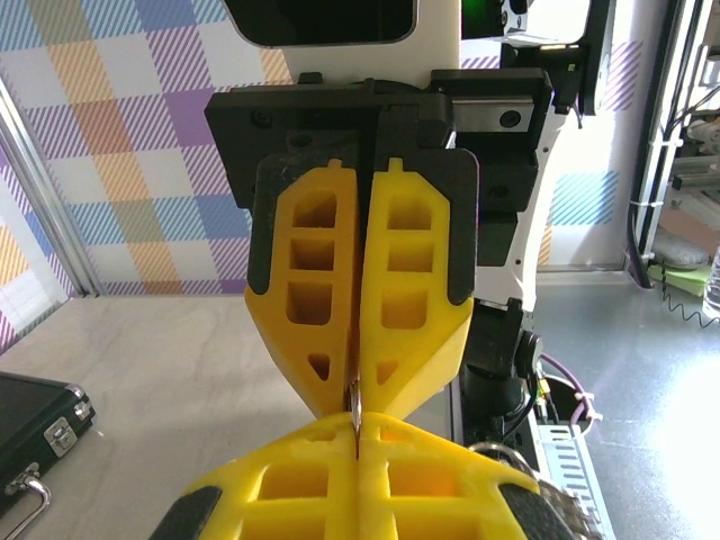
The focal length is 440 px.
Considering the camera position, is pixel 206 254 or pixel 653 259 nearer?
pixel 653 259

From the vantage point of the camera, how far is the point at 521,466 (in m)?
0.43

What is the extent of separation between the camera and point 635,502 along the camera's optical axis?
395 mm

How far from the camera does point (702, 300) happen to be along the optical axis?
2.012ft

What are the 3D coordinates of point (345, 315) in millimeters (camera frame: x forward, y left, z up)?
(100, 2, -10)

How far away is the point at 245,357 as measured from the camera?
63.9 centimetres

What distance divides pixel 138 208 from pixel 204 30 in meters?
0.35

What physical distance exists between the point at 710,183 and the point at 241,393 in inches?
41.73

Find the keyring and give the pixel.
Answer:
(356, 403)

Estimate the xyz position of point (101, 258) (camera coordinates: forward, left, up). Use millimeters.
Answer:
(898, 516, 27)

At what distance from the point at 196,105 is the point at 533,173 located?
0.70m

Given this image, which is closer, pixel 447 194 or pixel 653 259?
pixel 447 194

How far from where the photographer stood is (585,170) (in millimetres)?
666

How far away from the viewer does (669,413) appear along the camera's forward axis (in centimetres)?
47.1

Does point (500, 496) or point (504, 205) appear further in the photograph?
point (504, 205)

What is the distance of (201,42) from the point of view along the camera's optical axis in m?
0.66

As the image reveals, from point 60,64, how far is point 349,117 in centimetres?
81.4

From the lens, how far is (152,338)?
2.317ft
